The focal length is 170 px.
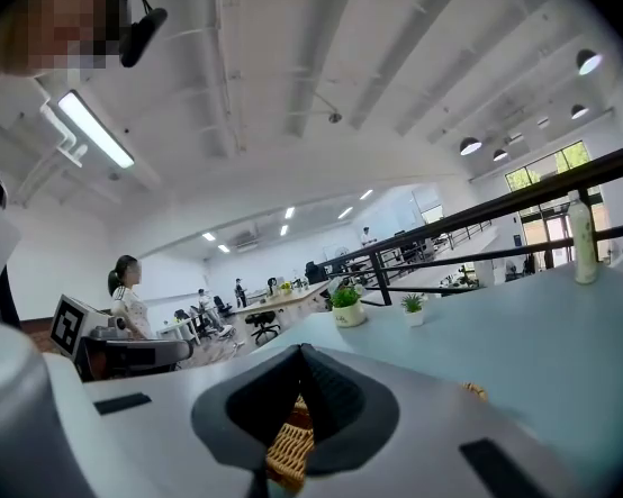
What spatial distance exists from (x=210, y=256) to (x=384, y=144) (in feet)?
18.673

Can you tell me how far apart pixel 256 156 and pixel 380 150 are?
2795 mm

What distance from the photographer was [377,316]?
57.8cm

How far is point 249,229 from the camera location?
4945mm

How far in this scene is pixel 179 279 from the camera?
4083mm

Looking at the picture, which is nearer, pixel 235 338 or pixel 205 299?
pixel 235 338

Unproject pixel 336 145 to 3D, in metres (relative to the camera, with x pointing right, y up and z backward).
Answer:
(0.544, 2.192, -3.328)

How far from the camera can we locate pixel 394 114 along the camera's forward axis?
3.178 meters

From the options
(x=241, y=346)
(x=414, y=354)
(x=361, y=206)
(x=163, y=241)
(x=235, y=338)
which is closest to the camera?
(x=414, y=354)

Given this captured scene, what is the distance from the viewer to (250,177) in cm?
275.0

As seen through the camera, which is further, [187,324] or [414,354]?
[187,324]

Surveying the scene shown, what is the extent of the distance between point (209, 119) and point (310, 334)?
2.959 metres

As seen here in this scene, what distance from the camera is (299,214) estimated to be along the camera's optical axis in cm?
531.7

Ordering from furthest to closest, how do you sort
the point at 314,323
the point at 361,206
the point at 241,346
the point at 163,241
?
the point at 361,206 > the point at 241,346 > the point at 163,241 > the point at 314,323

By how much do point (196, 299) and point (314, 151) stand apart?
551.7 cm

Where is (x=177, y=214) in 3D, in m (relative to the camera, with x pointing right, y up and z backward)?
(-2.199, 0.614, -2.335)

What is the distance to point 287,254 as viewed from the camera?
529.9 centimetres

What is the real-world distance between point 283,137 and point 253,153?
70.9 cm

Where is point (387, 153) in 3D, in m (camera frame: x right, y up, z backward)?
(1.812, 2.296, -3.654)

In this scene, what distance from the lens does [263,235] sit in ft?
16.568

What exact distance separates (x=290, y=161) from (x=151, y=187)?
2.532m

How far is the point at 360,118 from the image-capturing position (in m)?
3.171

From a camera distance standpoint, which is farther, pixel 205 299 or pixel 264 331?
pixel 205 299
